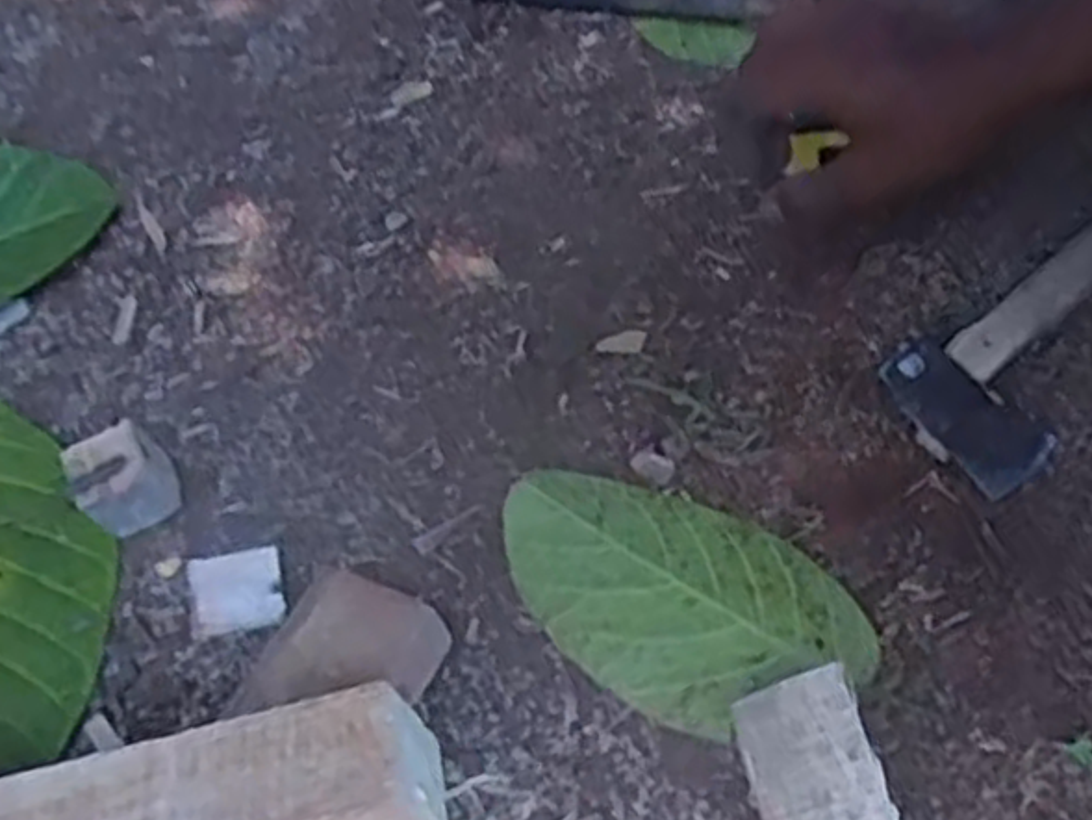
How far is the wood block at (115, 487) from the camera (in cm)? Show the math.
Endpoints: (100, 432), (147, 531)
Physical span ≈ 4.7 cm
Span in pixels = √((147 − 100)² + (531 − 432)²) = 110 px
Focal length ≈ 1230 px
Distance from the camera = focal length × physical span ÷ span in pixels = 1230 × 4.7 ÷ 110 = 52.6 cm
